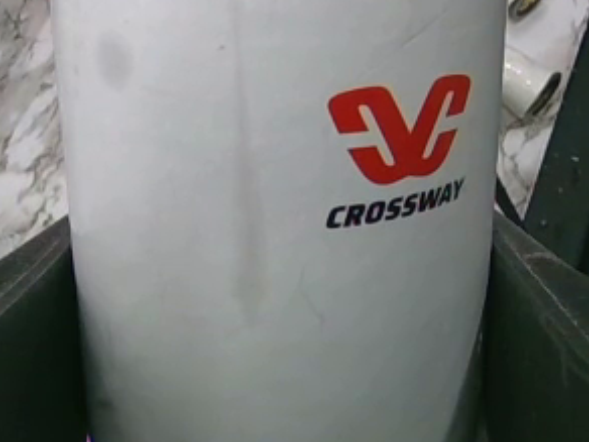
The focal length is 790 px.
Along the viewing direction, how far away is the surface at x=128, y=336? 10.3 cm.
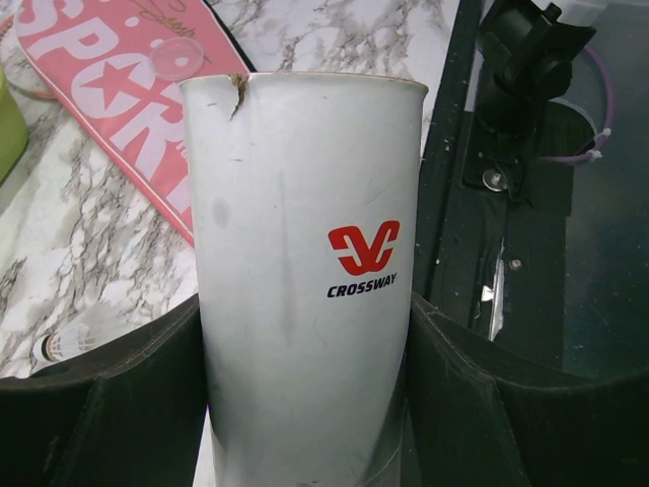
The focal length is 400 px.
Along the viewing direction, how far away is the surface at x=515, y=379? 6.8 cm.
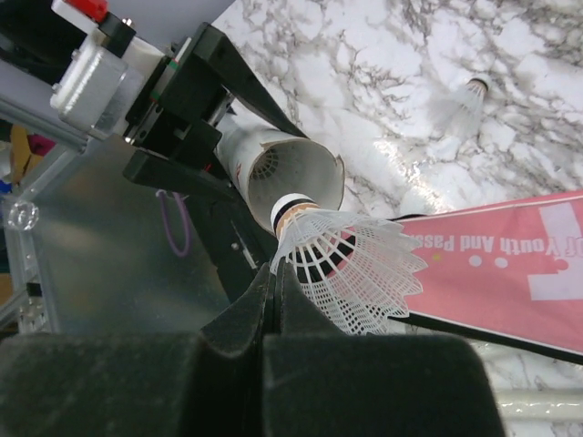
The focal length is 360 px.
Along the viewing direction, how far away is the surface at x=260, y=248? 53.1 cm.
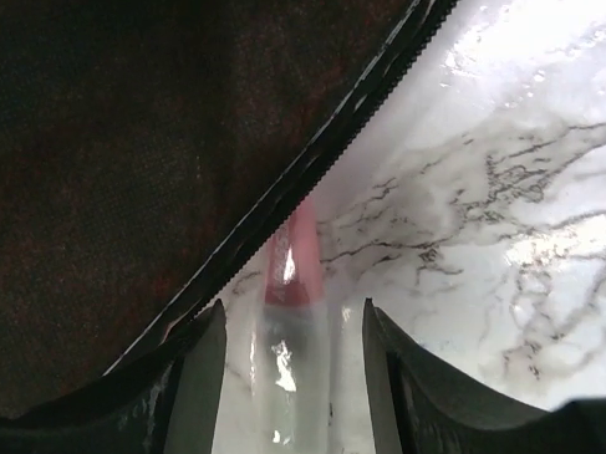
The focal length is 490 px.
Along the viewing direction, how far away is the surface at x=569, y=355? 15.5 cm.
